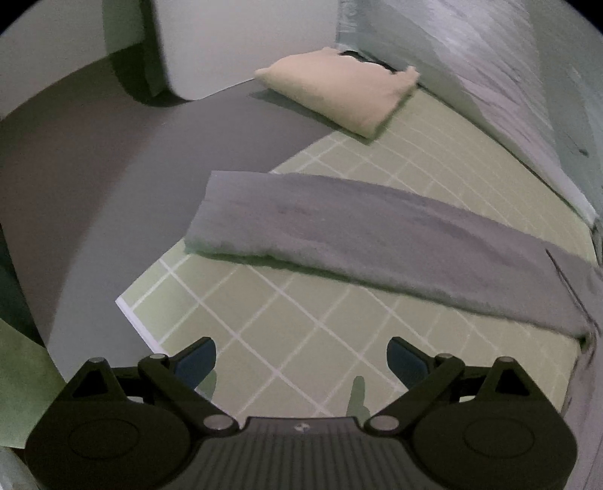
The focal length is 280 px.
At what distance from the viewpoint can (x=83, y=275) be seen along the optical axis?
188mm

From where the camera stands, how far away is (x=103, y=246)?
0.664 ft

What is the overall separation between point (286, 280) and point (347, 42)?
0.537 metres

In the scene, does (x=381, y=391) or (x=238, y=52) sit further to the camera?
(x=238, y=52)

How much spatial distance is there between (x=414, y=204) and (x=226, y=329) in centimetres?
21.7

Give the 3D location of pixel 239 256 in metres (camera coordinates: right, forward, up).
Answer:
(-0.054, 0.218, 0.008)

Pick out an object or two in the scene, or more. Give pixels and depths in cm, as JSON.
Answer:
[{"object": "grey table", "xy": [113, 169], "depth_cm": 24.2}, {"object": "folded cream garment", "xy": [346, 94], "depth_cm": 29.0}, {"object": "green grid mat", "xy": [301, 324], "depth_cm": 20.1}]

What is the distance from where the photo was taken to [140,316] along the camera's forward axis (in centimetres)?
18.3

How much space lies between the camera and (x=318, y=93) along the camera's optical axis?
0.962 ft

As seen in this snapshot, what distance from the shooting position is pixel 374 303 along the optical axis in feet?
0.711

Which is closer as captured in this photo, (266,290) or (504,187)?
(266,290)

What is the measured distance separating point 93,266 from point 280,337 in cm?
17.5

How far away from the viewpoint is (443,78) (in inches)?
15.32

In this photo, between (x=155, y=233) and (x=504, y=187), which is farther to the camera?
(x=504, y=187)

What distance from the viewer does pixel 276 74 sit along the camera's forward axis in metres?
0.297

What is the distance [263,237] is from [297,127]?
0.545 ft

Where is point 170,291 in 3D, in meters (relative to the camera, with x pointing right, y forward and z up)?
(-0.105, 0.196, -0.019)

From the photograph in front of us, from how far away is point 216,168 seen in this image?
25.8 cm
